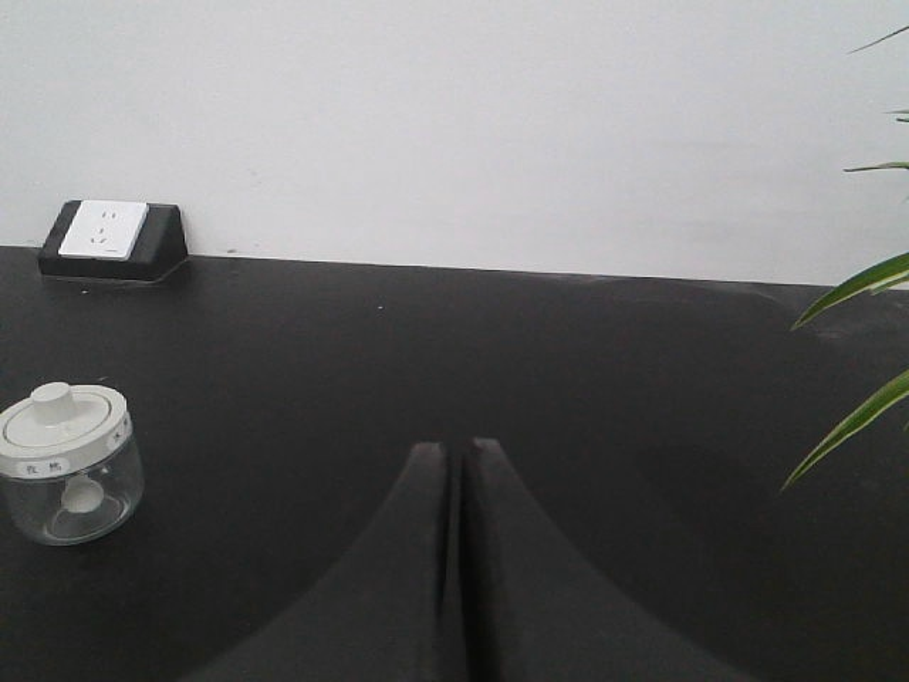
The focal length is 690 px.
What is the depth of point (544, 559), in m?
0.082
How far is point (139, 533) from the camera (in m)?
0.468
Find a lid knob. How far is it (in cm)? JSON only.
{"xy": [51, 398], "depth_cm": 43.0}
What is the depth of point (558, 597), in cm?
7.3
